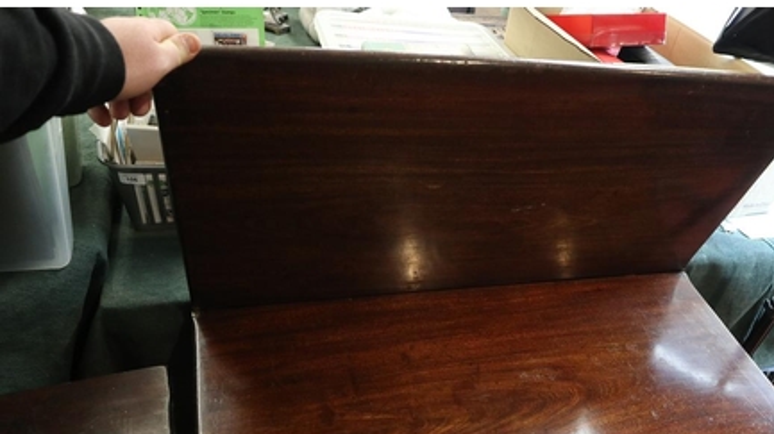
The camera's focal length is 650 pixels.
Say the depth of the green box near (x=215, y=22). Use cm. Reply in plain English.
The distance from the camera to the green box near (x=215, y=22) comes out to 95.8cm.

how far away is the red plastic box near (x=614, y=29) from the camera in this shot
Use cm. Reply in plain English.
The scene depth at the red plastic box near (x=614, y=29) is 114.4cm.

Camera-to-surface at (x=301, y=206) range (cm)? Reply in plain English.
The distance from the camera to the surface at (x=301, y=206) is 67.6cm.

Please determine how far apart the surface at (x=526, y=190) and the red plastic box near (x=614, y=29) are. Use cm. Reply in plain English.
Taking depth into account, the surface at (x=526, y=190) and the red plastic box near (x=614, y=29) are 57.3cm apart.

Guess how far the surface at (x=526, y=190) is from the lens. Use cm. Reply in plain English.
The estimated depth of the surface at (x=526, y=190) from the camera is 74.1cm.

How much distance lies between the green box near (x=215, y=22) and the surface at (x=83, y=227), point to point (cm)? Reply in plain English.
The surface at (x=83, y=227) lies at a distance from the green box near (x=215, y=22) of about 35.5cm.

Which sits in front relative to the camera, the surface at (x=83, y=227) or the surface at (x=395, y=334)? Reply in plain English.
Of the surface at (x=83, y=227) and the surface at (x=395, y=334), nearest the camera position is the surface at (x=395, y=334).

